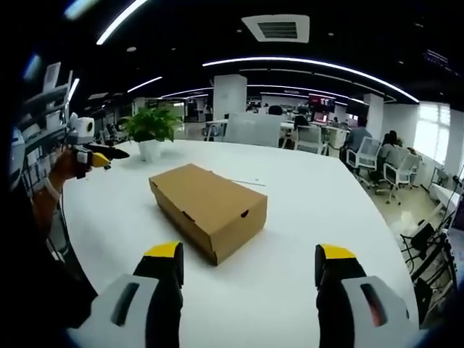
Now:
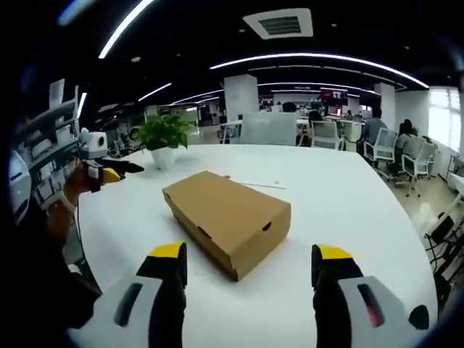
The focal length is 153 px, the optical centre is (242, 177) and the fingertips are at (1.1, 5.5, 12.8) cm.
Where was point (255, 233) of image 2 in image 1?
[234, 218]
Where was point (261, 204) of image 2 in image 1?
[240, 196]
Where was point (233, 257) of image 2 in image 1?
[214, 239]
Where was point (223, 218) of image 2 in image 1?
[206, 205]
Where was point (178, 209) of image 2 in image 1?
[164, 196]
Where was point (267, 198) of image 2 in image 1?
[247, 190]
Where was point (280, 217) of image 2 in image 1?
[257, 207]
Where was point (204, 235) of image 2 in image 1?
[188, 218]
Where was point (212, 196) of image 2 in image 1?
[196, 186]
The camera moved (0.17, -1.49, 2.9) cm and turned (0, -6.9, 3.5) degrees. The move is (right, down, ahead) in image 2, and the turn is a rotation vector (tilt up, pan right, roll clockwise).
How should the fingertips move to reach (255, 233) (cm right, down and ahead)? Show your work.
In image 1: (234, 218)
Lens distortion: too large to triangulate
Depth ≈ 22.1 cm
Right of the camera ≈ 2.1 cm
Down from the camera ≈ 8.6 cm
From the fingertips = (right, down, depth) - fingertips = (2.1, 8.6, 22.1) - (1.1, 5.5, 12.8) = (1.0, 3.1, 9.3) cm
Between the fingers? no
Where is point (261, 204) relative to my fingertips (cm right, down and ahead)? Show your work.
In image 1: (240, 196)
Lens distortion: small
Without the rotation = (240, 196) rotated by (0, 6.9, -3.5) degrees = (260, 196)
Disparity in y = 196 - 204 = -8 px, too small to triangulate
Depth ≈ 28.7 cm
Right of the camera ≈ 3.7 cm
Down from the camera ≈ 5.2 cm
From the fingertips = (right, down, depth) - fingertips = (3.7, 5.2, 28.7) - (1.1, 5.5, 12.8) = (2.6, -0.3, 15.9) cm
Between the fingers? no
